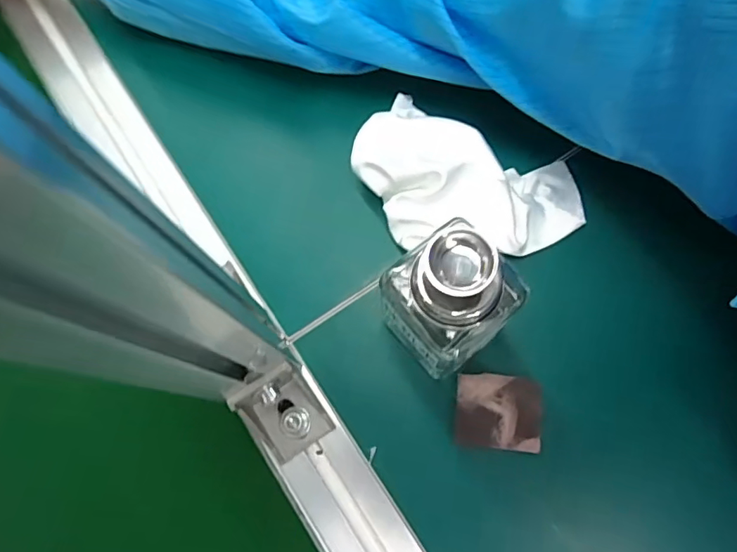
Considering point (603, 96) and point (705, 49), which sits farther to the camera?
point (603, 96)

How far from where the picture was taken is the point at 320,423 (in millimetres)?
293

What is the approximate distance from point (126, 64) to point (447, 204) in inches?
9.62

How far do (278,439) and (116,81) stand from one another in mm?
266

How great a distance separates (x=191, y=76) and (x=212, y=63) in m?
0.017

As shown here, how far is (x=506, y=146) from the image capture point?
0.340m

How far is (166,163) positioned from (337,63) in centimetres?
12.9

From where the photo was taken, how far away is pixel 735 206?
0.256 metres

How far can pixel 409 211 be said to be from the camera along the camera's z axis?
306 millimetres

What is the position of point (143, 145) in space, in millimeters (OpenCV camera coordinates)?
(-147, -86, 358)

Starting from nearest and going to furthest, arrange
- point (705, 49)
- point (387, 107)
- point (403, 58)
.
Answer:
point (705, 49) < point (403, 58) < point (387, 107)

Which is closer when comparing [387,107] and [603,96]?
[603,96]

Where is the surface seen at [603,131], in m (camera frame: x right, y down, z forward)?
(0.130, -0.080, 0.281)

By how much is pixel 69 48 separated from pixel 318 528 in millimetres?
355

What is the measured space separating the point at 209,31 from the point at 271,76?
45 millimetres

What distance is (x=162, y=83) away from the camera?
370mm

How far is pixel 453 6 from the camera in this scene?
26.7 centimetres

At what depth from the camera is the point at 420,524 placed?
280mm

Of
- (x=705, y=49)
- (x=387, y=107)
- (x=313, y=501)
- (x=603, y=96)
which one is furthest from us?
(x=387, y=107)

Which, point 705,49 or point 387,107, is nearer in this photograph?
point 705,49

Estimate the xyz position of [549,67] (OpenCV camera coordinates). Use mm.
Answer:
(94, -108, 265)

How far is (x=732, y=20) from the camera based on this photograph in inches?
7.08

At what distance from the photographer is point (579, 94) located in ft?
0.880
